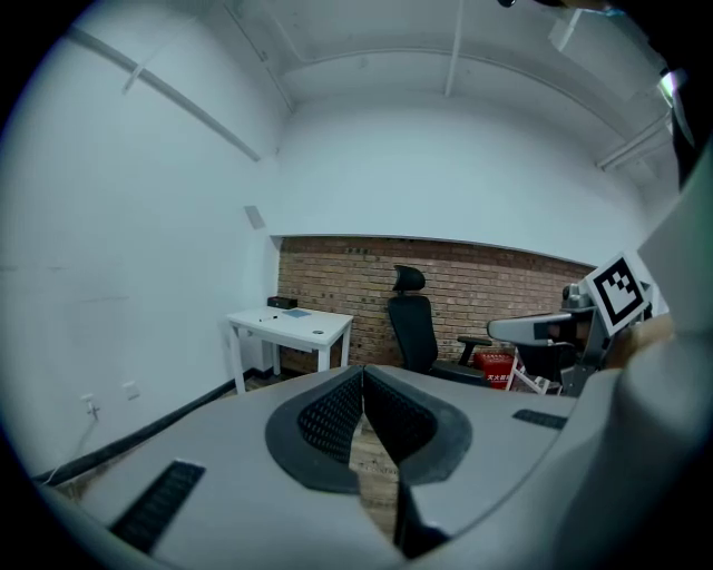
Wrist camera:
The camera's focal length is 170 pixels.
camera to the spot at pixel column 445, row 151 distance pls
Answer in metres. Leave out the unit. 1.099
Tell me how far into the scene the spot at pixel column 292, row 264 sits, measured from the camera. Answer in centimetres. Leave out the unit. 154.9
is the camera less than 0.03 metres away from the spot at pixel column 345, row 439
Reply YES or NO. NO
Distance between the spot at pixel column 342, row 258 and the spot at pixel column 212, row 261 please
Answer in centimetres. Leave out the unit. 104.0
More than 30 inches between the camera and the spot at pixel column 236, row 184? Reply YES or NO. YES
